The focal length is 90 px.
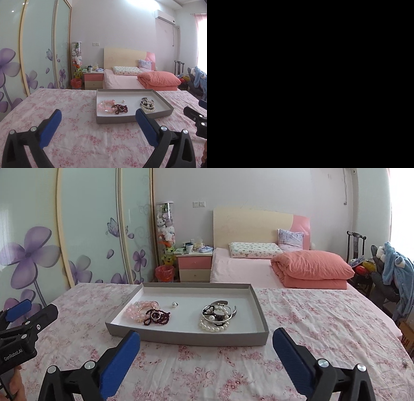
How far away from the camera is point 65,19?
1.52 meters

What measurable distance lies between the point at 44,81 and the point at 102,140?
1.23 metres

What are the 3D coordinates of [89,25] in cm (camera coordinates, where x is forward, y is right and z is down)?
(191.3, -33.2, -147.3)

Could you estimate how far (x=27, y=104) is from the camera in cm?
31.6

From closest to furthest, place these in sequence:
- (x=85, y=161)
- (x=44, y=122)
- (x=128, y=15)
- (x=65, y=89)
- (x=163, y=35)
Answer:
1. (x=44, y=122)
2. (x=85, y=161)
3. (x=65, y=89)
4. (x=128, y=15)
5. (x=163, y=35)

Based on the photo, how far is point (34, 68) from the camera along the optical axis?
2.765ft

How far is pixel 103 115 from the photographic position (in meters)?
0.31

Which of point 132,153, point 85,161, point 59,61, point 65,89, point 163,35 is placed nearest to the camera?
point 85,161

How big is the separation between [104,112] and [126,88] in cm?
102.5

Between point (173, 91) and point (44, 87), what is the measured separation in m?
1.49

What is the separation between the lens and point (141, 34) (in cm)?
203.5

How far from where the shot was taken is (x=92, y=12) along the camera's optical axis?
177.8cm

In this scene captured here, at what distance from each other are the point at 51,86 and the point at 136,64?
6.702 ft

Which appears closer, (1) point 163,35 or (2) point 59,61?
(2) point 59,61

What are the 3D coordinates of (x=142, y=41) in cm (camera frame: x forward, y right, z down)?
(210.2, 109.8, -117.6)

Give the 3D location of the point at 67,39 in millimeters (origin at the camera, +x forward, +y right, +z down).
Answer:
(1874, -864, -1101)

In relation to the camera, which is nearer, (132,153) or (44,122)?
(44,122)

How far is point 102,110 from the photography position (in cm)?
33.3

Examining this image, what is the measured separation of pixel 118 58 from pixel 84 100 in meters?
1.97

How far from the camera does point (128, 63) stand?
2.23 metres

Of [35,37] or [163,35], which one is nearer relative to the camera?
[35,37]

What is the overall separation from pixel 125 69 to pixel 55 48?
151.2 cm

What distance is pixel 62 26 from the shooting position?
148.1cm
